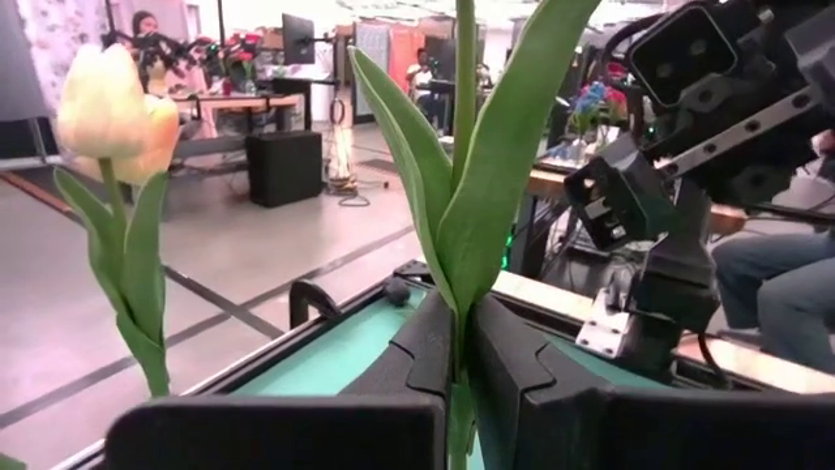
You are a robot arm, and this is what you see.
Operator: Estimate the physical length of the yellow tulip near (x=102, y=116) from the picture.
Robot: Around 4.1 cm, longest side.
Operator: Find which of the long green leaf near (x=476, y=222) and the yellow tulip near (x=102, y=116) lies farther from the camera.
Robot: It would be the yellow tulip.
